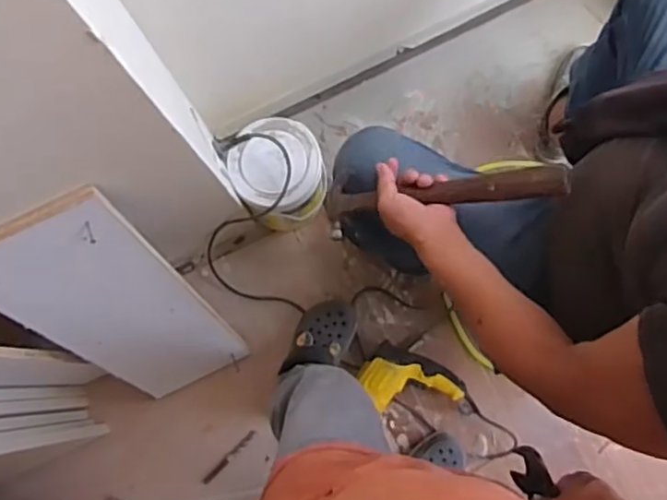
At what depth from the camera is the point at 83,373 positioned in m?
1.230

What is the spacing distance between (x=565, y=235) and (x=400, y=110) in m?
0.704

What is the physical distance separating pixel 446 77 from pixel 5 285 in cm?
95.5

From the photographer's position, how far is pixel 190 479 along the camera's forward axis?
4.441 feet

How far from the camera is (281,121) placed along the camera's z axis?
1.216 m

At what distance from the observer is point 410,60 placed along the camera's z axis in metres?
1.400

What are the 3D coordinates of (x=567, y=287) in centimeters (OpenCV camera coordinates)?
(27.5, 4.4, 77.8)

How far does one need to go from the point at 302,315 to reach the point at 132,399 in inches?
15.60

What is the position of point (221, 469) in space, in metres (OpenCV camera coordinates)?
(-0.228, 0.448, 1.349)

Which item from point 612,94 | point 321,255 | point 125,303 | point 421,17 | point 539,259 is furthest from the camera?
point 321,255

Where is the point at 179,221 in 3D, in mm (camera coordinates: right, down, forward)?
(-329, -60, 1409)

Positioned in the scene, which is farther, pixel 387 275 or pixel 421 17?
pixel 387 275

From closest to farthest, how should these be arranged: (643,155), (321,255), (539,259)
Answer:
(643,155), (539,259), (321,255)

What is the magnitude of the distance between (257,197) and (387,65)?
0.421 m

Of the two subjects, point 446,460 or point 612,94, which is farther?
point 446,460

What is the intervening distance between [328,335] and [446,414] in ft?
0.976

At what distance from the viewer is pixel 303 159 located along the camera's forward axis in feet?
3.924

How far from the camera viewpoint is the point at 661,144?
69.9 centimetres

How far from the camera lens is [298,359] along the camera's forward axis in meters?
1.309

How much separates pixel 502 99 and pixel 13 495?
1.297 m

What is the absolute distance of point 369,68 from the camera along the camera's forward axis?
1.375m

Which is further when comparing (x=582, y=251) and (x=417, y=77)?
(x=417, y=77)

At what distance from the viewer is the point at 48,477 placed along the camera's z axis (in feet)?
4.384
